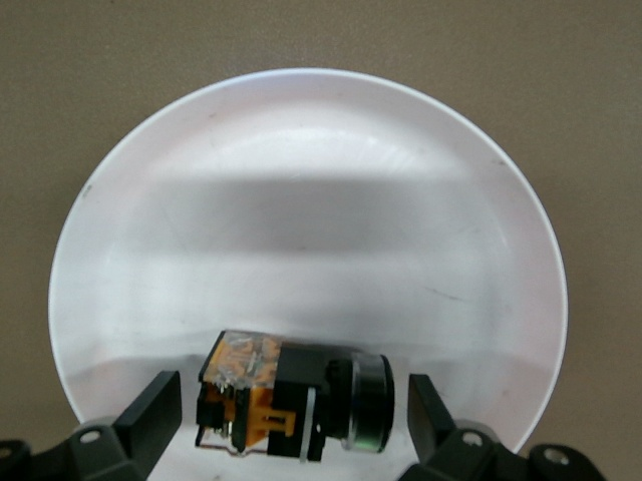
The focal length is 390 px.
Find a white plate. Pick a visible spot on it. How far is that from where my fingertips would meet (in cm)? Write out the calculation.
Where the fingertips would meet: at (297, 383), depth ≈ 16.4 cm
White plate: at (315, 204), depth ≈ 14.6 cm
Forward = object depth - fingertip depth = 14.6 - 16.4 = -1.8 cm
Right of the fingertips ≈ 0.8 cm
Down from the fingertips ≈ -7.4 cm
Straight-line distance = sqrt(forward^2 + right^2 + down^2) = sqrt((-1.8)^2 + 0.8^2 + (-7.4)^2) = 7.7 cm
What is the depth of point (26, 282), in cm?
15.4
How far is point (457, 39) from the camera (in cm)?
13.7
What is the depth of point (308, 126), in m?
0.14
